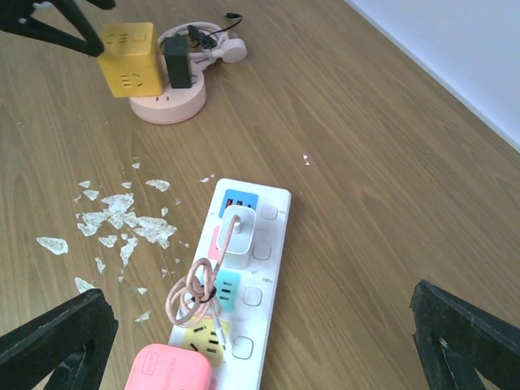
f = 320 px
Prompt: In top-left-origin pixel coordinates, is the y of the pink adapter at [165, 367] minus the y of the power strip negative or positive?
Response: positive

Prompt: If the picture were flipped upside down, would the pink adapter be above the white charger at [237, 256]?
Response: yes

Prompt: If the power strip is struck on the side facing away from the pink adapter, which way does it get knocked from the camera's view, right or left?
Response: left

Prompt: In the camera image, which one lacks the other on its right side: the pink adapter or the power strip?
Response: the power strip

